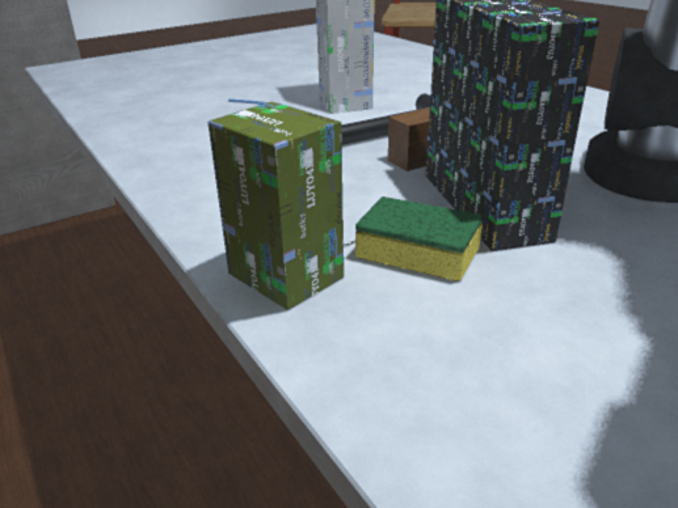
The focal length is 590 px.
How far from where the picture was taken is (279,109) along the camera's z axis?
0.446 m

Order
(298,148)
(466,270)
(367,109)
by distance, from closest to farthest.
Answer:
(298,148) < (466,270) < (367,109)

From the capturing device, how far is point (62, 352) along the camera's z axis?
1355 millimetres

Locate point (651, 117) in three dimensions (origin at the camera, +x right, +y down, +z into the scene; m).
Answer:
(0.299, -0.131, 0.574)

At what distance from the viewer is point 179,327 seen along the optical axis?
142.7cm

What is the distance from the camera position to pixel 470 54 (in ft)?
1.668

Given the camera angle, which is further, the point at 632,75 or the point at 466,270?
the point at 632,75

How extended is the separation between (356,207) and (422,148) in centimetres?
12.7

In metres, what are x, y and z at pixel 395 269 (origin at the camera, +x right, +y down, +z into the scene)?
(0.047, 0.013, 0.501)

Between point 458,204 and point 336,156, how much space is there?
192 millimetres

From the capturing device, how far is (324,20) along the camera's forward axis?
0.804 m

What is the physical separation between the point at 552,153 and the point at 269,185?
23.6 cm

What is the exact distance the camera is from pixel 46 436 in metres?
1.143

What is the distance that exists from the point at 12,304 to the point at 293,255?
4.488 feet

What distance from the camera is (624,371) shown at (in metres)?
0.392

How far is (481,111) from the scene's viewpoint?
19.74 inches

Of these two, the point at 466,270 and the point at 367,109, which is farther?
the point at 367,109
